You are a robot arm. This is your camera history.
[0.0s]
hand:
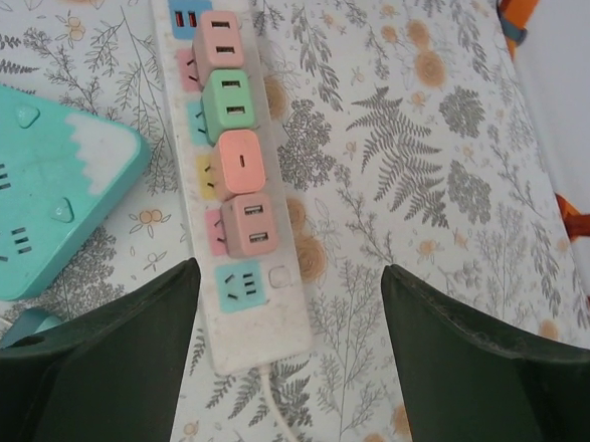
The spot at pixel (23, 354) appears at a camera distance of 62 mm.
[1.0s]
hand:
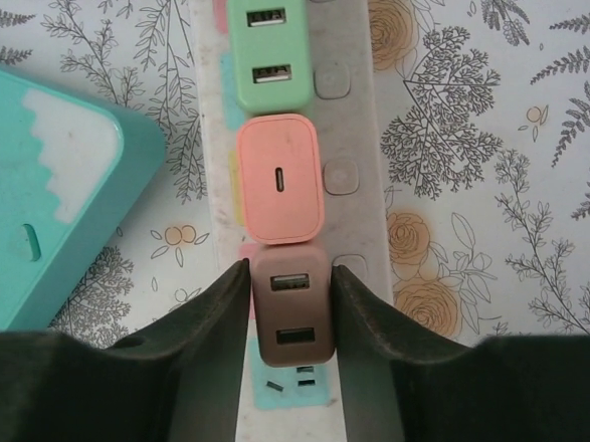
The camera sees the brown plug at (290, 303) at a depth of 128 mm.
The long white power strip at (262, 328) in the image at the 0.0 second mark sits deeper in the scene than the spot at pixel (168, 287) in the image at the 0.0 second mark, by 179 mm.
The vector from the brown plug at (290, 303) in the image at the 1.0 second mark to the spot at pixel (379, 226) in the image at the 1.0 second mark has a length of 65 mm.
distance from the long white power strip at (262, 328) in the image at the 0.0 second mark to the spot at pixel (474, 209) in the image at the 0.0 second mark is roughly 268 mm
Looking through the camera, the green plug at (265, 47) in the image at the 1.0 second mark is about 125 mm away.
